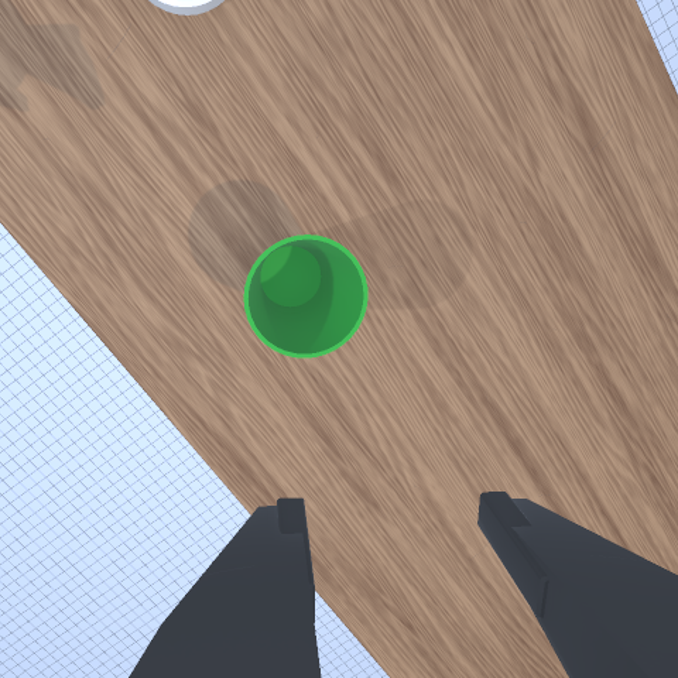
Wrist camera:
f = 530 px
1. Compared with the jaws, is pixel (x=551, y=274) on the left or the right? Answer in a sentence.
To reach pixel (x=551, y=274), the hand has to go right.
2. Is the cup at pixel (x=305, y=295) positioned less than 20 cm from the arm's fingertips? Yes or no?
no
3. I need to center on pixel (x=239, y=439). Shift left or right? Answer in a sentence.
Measured against the claw, pixel (x=239, y=439) lies left.
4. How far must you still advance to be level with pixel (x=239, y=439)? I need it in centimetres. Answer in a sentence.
The remaining forward travel before the fingers are even with pixel (x=239, y=439) is 35 cm.
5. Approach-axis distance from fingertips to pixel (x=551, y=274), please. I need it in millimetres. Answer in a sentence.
Only counting the approach direction, pixel (x=551, y=274) is forward of the fingertip plane by 364 mm.
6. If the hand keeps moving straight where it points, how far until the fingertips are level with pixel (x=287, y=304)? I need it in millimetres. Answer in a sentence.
Along the gripper's pointing direction, pixel (x=287, y=304) lies ahead of the fingertips by 347 mm.
